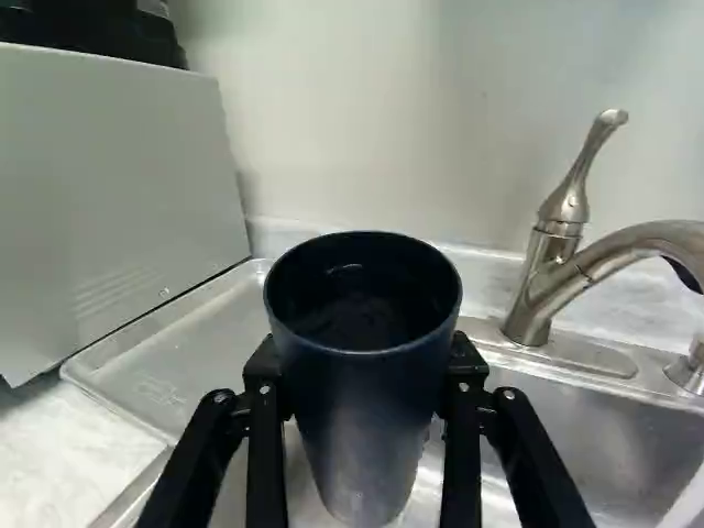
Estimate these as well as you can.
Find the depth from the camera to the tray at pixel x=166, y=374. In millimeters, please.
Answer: About 299 mm
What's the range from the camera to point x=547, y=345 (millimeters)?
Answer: About 333 mm
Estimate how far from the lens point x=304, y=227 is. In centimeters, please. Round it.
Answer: About 50 cm
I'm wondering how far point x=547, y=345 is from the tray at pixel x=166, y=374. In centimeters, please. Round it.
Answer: About 46 cm
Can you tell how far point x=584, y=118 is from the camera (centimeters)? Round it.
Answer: About 32 cm
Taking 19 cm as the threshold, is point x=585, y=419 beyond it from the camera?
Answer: Yes
